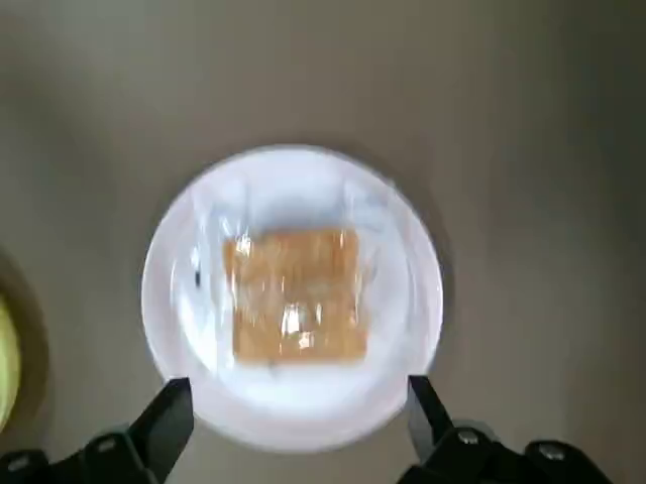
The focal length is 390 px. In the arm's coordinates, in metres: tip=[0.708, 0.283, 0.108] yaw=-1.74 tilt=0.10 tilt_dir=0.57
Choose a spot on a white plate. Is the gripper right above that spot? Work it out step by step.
White plate: pixel (293, 401)
Spot straight below the gripper: (316, 337)
Offset right in the picture ≈ -0.019 m
Offset up in the picture ≈ -0.054 m
Picture right, in the arm's axes = (cos(yaw), sin(yaw)) = (cos(-1.74), sin(-1.74)) = (-0.168, -0.986)
Picture up, in the arm's axes = (-sin(yaw), cos(yaw)) = (0.986, -0.168)
Move = offset right × picture right + offset up × picture up = -0.019 × (-0.168, -0.986) + (-0.054) × (0.986, -0.168) = (-0.050, 0.028) m
New position = tip + move = (0.708, 0.283) + (-0.050, 0.028) = (0.658, 0.311) m
Distance to move = √((-0.050)² + 0.028²) = 0.057 m
Lined up (within 0.02 m)? 0.057 ≥ 0.02, so no
